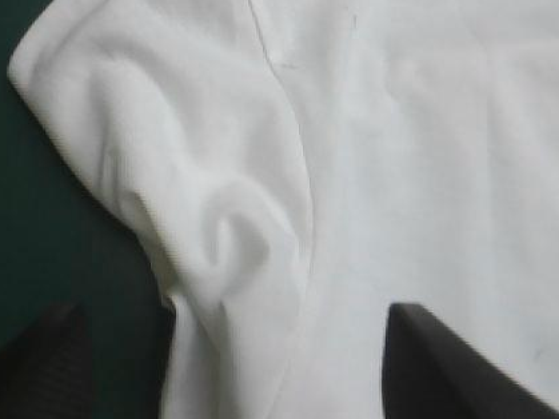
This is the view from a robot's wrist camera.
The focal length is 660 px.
Operator: Judging by the picture, is the sleeve at (144, 75) right of the gripper or left of it?
Robot: left
Operator: In which horizontal direction in the image must the T-shirt at (346, 103) be moved to line up with the gripper?
Robot: left
Operator: Hey, if I nudge the gripper 60 millimetres forward, are the fingertips going to end up past the T-shirt at (346, 103)? (yes/no)
Robot: no
